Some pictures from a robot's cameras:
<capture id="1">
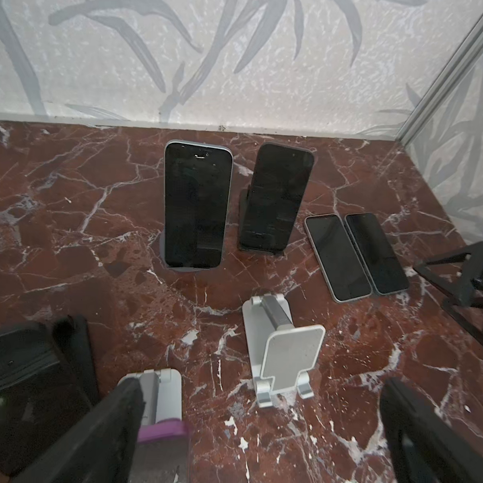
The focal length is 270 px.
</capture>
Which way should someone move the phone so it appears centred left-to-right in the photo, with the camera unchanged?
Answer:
left
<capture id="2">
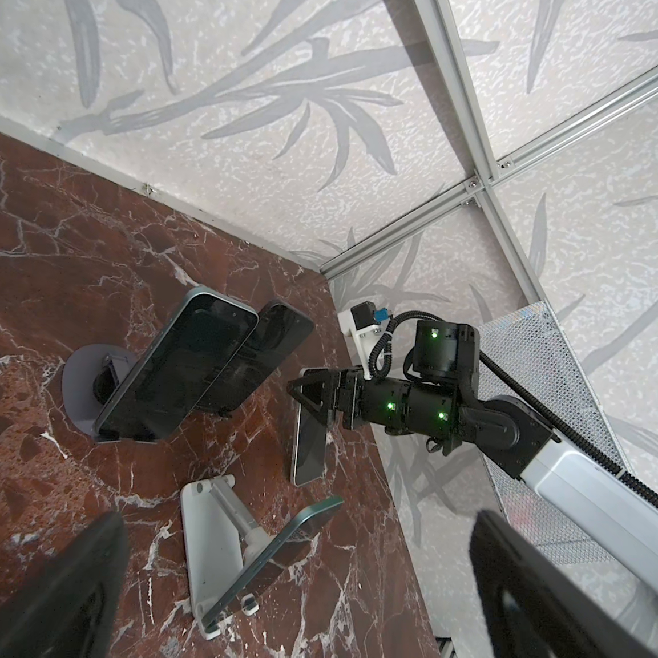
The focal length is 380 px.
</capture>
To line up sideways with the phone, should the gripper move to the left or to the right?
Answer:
left
